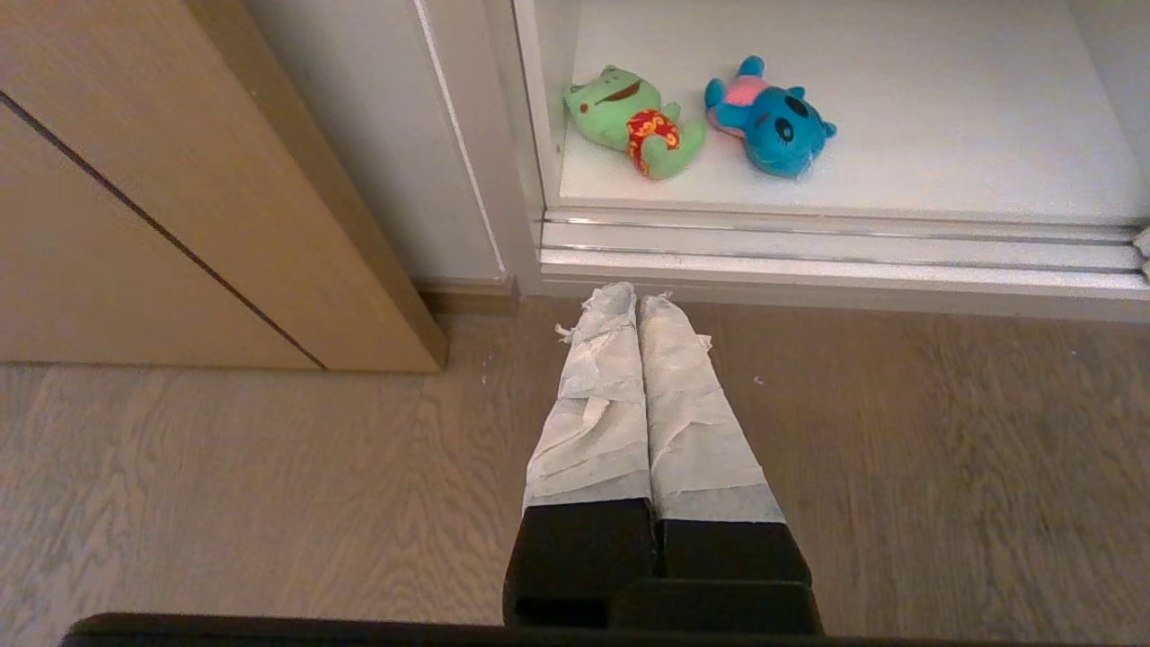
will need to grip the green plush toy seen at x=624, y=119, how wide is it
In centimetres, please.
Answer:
10.1 cm
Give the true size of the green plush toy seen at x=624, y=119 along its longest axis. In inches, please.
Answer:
7.1 in
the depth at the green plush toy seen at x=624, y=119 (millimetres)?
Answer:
754 mm
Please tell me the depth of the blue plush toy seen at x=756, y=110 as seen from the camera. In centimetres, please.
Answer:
73.8 cm
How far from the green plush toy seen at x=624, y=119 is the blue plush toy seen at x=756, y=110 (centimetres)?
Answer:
16.7 cm
